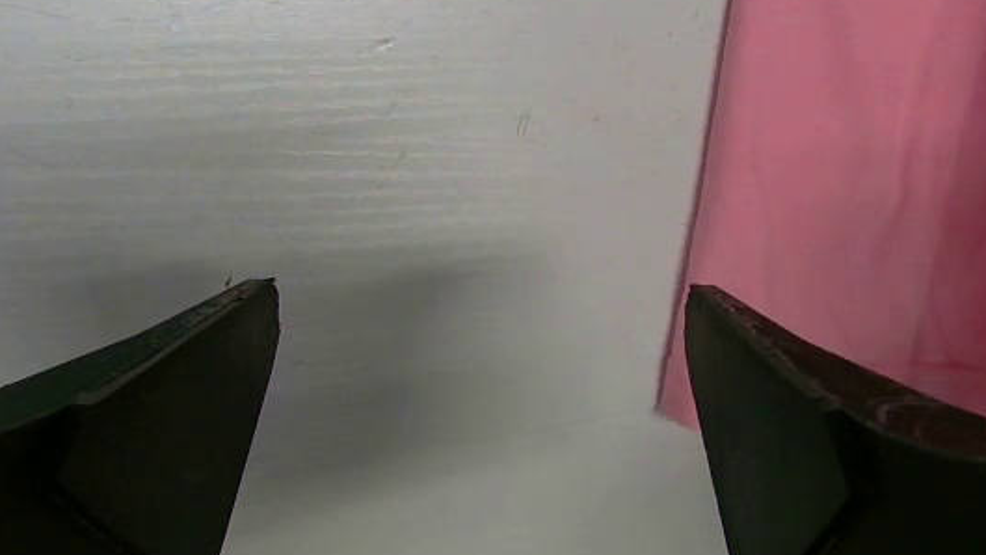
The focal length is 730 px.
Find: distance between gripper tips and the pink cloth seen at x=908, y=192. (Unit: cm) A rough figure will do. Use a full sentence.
The pink cloth seen at x=908, y=192 sits 23 cm from the gripper's fingertips.
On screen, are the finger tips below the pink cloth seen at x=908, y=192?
Yes.
